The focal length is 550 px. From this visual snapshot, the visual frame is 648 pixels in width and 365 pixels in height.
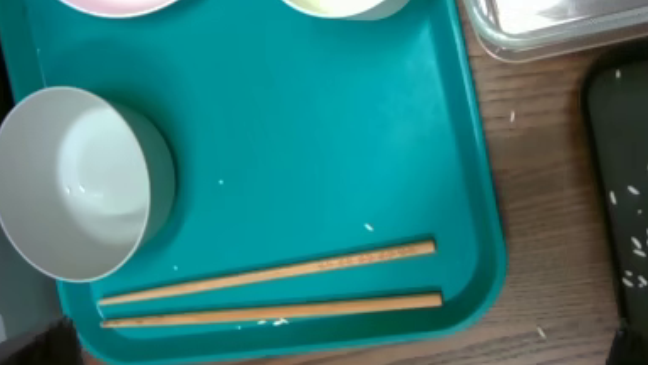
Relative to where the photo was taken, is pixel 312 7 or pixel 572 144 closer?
pixel 312 7

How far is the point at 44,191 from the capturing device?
38.2 cm

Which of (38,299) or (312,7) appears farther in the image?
(38,299)

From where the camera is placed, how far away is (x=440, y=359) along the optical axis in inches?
13.24

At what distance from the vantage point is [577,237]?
301mm

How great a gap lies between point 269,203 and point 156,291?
0.347ft

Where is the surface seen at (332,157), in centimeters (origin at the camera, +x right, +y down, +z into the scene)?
(0.5, -1.5, 33.4)

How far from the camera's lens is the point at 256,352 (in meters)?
0.353

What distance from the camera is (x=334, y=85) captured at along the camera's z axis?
1.074 ft

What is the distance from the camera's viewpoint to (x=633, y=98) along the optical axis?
27.8 centimetres

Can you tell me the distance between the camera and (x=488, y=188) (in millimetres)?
296

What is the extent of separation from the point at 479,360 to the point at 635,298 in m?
0.094

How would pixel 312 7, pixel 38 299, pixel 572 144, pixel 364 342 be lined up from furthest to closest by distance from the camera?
pixel 38 299, pixel 364 342, pixel 572 144, pixel 312 7

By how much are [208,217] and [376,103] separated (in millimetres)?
135

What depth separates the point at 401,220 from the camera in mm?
327

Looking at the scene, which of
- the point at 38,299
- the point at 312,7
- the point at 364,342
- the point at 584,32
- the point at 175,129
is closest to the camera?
the point at 312,7

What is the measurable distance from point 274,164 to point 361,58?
86mm

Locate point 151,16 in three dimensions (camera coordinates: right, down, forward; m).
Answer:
(-0.113, -0.110, 0.358)

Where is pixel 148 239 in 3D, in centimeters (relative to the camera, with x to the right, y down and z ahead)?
(-10.9, 3.5, 34.7)

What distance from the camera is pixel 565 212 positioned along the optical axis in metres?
0.301

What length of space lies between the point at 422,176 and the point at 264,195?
3.96 inches

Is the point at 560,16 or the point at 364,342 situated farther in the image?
the point at 364,342

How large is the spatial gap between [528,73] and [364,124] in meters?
0.097
